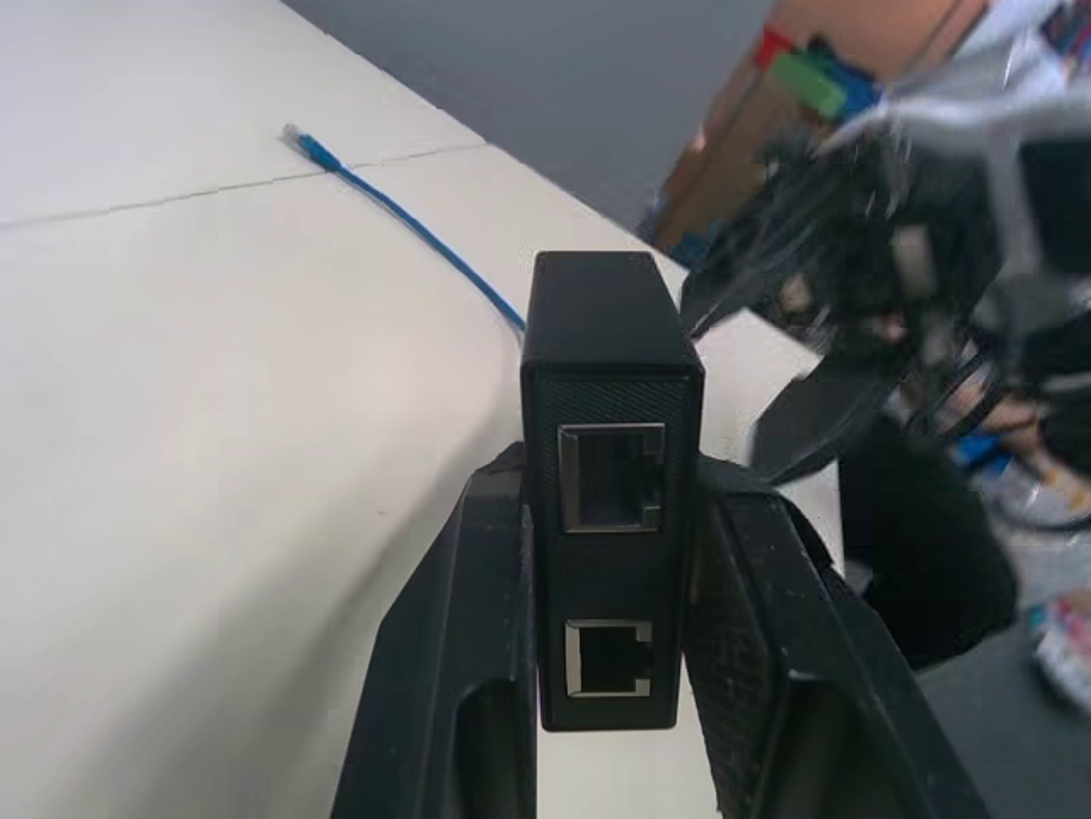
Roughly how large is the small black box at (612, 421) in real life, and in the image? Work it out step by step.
Actual size ≈ 7.2 cm
Opposite edges: (612, 253), (612, 727)
Apparent size = 727 − 253 = 474 px
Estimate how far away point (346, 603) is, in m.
0.202
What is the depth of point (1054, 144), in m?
0.166
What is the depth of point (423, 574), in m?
0.069
